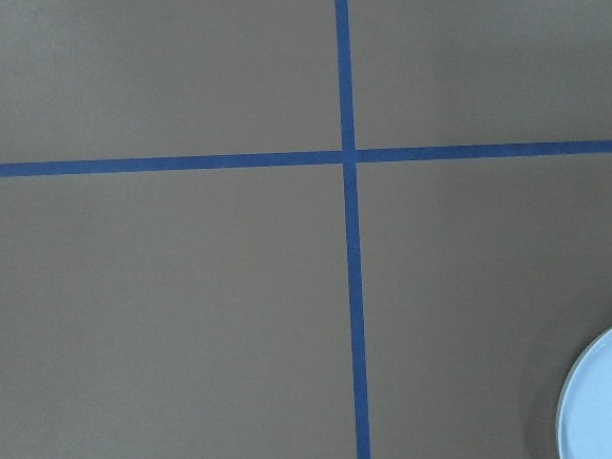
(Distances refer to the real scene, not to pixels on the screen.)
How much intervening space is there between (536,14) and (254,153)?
24.3 cm

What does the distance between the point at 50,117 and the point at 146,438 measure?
25.1 cm

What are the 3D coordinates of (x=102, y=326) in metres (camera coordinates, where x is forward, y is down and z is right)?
(0.363, 0.072, -0.152)

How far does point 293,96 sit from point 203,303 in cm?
17.1

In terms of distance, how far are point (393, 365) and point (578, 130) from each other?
229mm

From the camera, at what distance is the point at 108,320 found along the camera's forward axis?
36.4 cm

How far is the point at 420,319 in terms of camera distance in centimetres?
37.0

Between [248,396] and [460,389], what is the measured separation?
0.159m

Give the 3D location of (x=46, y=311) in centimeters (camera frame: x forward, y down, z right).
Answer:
(36.3, 6.1, -19.3)

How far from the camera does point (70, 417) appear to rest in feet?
1.183

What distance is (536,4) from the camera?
0.380 metres

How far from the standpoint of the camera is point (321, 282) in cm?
36.9

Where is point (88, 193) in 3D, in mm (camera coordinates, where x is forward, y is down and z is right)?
(367, -27, -164)

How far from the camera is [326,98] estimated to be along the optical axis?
374 millimetres

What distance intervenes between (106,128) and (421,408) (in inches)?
12.51

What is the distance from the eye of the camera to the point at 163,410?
1.188 feet

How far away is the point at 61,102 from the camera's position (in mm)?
369

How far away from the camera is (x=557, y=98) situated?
0.378 m
